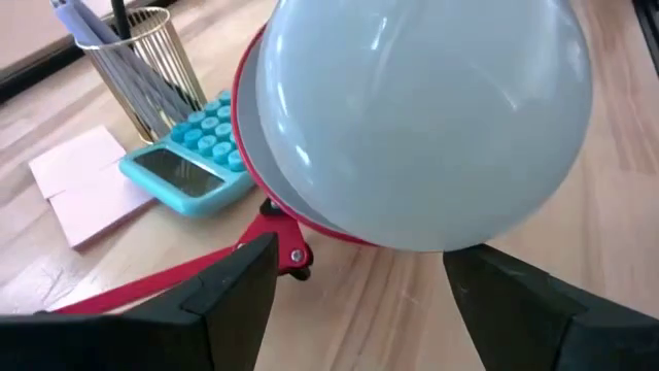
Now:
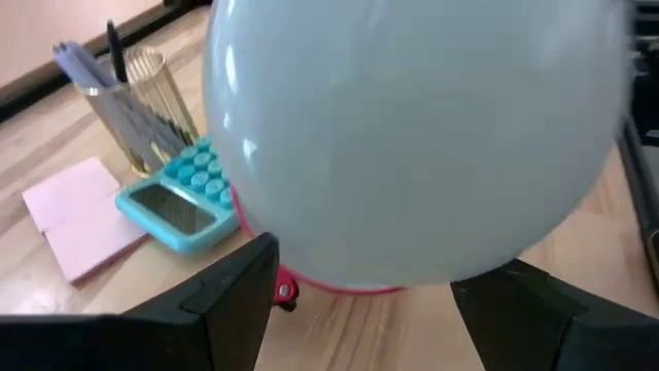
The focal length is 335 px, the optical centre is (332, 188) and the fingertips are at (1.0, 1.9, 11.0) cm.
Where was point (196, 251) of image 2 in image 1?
[202, 214]
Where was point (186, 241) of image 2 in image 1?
[193, 204]
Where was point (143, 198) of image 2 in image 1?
[149, 163]
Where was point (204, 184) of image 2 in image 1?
[211, 147]
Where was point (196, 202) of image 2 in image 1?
[203, 165]
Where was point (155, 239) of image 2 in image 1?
[162, 203]
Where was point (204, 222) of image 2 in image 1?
[212, 184]
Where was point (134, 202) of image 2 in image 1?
[140, 167]
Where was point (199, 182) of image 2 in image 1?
[206, 145]
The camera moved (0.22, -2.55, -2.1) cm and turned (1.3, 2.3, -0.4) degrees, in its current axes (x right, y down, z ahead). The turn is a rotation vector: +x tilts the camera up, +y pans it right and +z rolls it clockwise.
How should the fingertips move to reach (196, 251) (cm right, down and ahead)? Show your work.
In image 1: (202, 214)
Lens distortion: small
Without the rotation = (202, 214) rotated by (-1.3, -2.3, 0.4) degrees = (186, 221)
Parallax in y = 221 - 251 = -30 px
Pixels from centre = 221 - 188 = 33 px
Depth = (focal length * move down - pixels from centre * move ahead) / parallax = (335 * (-2.55) - 33 * (-2.1)) / (-30) = (-854.25 - (-69.3)) / (-30) = -784.95 / (-30) = 26.2 cm
Right of the camera = (x - centre x) * depth / focal length = (196 - 332) * 26.2 / 335 = -10.6 cm
Down from the camera = (y - centre y) * depth / focal length = (251 - 188) * 26.2 / 335 = 4.9 cm
Offset = (right, down, depth) - fingertips = (-10.6, 4.9, 26.2) - (1.0, 1.9, 11.0) = (-11.6, 3.0, 15.2) cm
Between the fingers? no
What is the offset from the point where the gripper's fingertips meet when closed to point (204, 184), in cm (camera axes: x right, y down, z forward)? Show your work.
In image 1: (211, 147)
Lens distortion: small
Without the rotation = (211, 147) rotated by (-1.3, -2.3, 0.4) degrees = (196, 153)
Parallax in y = 153 - 184 = -31 px
Pixels from centre = 153 - 188 = -35 px
Depth = (focal length * move down - pixels from centre * move ahead) / parallax = (335 * (-2.55) - (-35) * (-2.1)) / (-31) = (-854.25 - 73.5) / (-31) = -927.75 / (-31) = 29.9 cm
Right of the camera = (x - centre x) * depth / focal length = (204 - 332) * 29.9 / 335 = -11.4 cm
Down from the camera = (y - centre y) * depth / focal length = (184 - 188) * 29.9 / 335 = -0.4 cm
Offset = (right, down, depth) - fingertips = (-11.4, -0.4, 29.9) - (1.0, 1.9, 11.0) = (-12.4, -2.3, 18.9) cm
Between the fingers? no
